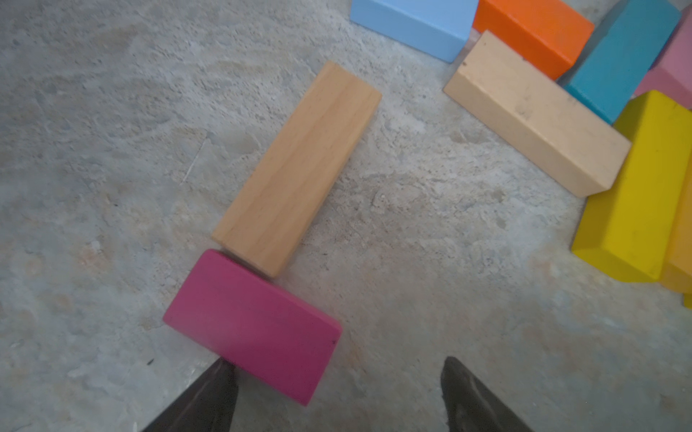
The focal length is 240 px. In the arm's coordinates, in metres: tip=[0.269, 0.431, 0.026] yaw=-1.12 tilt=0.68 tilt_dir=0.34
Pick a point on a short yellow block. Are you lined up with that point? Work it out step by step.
Short yellow block: at (623, 233)
Where the gripper would land if lowered vertically: (335, 361)
Offset right in the image ~ 0.128 m
Offset up in the image ~ 0.051 m
Image right, in the arm's axes = (cos(yaw), sin(yaw)) = (cos(-1.12), sin(-1.12)) = (0.436, -0.900)
Image up, in the arm's axes = (-sin(yaw), cos(yaw)) = (0.900, 0.436)
Move = offset right * image right + offset up * image up = 0.128 * (0.436, -0.900) + 0.051 * (0.900, 0.436) = (0.102, -0.093) m
New position = tip + move = (0.269, 0.431) + (0.102, -0.093) = (0.371, 0.338) m
Length of the move = sqrt(0.102**2 + (-0.093)**2) = 0.138 m
Lined up (within 0.02 m)? 0.138 >= 0.02, so no
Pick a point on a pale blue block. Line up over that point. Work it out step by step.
Pale blue block: at (431, 24)
Where the gripper would land if lowered vertically: (335, 361)
Offset right in the image ~ 0.046 m
Offset up in the image ~ 0.148 m
Image right, in the arm's axes = (cos(yaw), sin(yaw)) = (cos(-1.12), sin(-1.12)) = (0.436, -0.900)
Image up, in the arm's axes = (-sin(yaw), cos(yaw)) = (0.900, 0.436)
Move = offset right * image right + offset up * image up = 0.046 * (0.436, -0.900) + 0.148 * (0.900, 0.436) = (0.153, 0.023) m
New position = tip + move = (0.269, 0.431) + (0.153, 0.023) = (0.422, 0.454) m
Length of the move = sqrt(0.153**2 + 0.023**2) = 0.155 m
Lined up to begin with (within 0.02 m)? 0.155 >= 0.02, so no
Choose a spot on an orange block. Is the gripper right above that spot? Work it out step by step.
Orange block: at (541, 27)
Where the gripper would land if lowered vertically: (335, 361)
Offset right in the image ~ 0.106 m
Offset up in the image ~ 0.153 m
Image right, in the arm's axes = (cos(yaw), sin(yaw)) = (cos(-1.12), sin(-1.12)) = (0.436, -0.900)
Image up, in the arm's axes = (-sin(yaw), cos(yaw)) = (0.900, 0.436)
Move = offset right * image right + offset up * image up = 0.106 * (0.436, -0.900) + 0.153 * (0.900, 0.436) = (0.184, -0.029) m
New position = tip + move = (0.269, 0.431) + (0.184, -0.029) = (0.453, 0.402) m
Length of the move = sqrt(0.184**2 + (-0.029)**2) = 0.186 m
Lined up (within 0.02 m)? 0.186 >= 0.02, so no
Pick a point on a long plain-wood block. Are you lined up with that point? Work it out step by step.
Long plain-wood block: at (551, 128)
Where the gripper would land if lowered vertically: (335, 361)
Offset right in the image ~ 0.103 m
Offset up in the image ~ 0.098 m
Image right, in the arm's axes = (cos(yaw), sin(yaw)) = (cos(-1.12), sin(-1.12)) = (0.436, -0.900)
Image up, in the arm's axes = (-sin(yaw), cos(yaw)) = (0.900, 0.436)
Move = offset right * image right + offset up * image up = 0.103 * (0.436, -0.900) + 0.098 * (0.900, 0.436) = (0.133, -0.050) m
New position = tip + move = (0.269, 0.431) + (0.133, -0.050) = (0.402, 0.381) m
Length of the move = sqrt(0.133**2 + (-0.050)**2) = 0.142 m
Lined up (within 0.02 m)? 0.142 >= 0.02, so no
